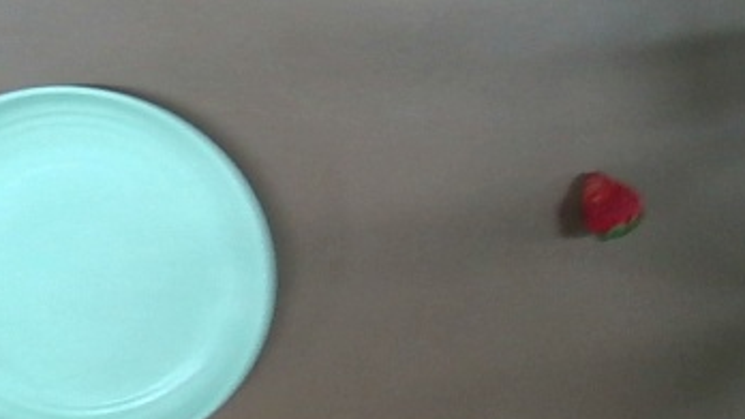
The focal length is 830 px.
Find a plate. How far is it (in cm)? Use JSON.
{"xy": [69, 257], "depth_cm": 43.4}
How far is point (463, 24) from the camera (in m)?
0.421
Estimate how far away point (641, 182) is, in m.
0.464
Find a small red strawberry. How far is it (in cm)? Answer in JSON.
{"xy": [611, 208], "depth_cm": 44.5}
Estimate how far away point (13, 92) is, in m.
0.379
